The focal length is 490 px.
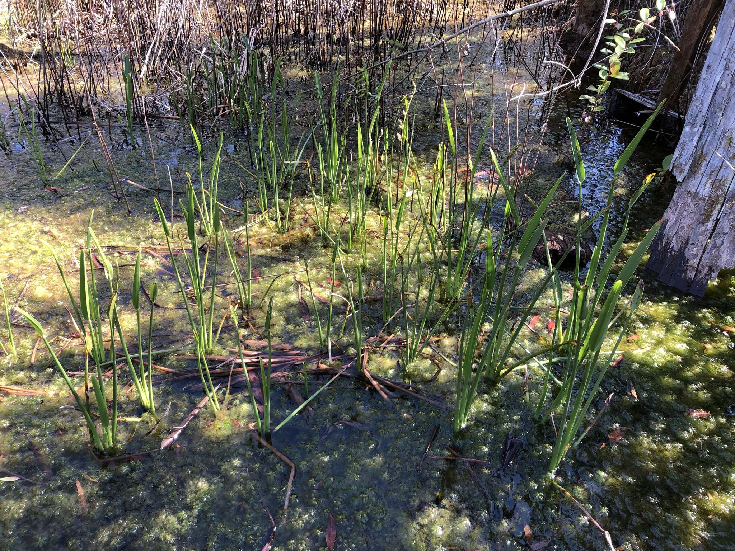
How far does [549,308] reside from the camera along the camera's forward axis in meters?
1.82

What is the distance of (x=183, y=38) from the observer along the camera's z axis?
3.31 meters

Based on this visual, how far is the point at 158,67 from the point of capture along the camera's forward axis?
145 inches

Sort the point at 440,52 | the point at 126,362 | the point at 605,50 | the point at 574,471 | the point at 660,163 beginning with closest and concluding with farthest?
the point at 574,471
the point at 126,362
the point at 605,50
the point at 660,163
the point at 440,52

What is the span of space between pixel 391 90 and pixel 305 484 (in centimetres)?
195

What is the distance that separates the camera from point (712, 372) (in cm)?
155

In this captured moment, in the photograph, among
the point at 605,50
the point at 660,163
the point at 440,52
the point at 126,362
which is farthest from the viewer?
the point at 440,52

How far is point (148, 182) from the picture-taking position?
2512mm

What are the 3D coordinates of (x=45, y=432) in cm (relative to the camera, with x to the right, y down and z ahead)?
(-87, 42, 132)

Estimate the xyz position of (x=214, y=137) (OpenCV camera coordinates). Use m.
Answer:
(-0.91, -0.82, 2.91)

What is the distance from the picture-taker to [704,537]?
3.68 ft

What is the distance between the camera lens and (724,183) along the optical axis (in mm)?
1737

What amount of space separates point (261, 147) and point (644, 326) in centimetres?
162

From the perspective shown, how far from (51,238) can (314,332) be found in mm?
1258

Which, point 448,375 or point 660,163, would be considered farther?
point 660,163

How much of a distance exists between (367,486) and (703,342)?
1.25 metres

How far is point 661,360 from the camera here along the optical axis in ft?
5.20

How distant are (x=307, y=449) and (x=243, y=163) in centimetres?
184

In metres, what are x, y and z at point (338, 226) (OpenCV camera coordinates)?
(-0.13, -0.22, 2.21)

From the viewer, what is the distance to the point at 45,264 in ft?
6.33

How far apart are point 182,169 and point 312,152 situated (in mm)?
707

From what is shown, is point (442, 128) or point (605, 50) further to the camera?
point (605, 50)
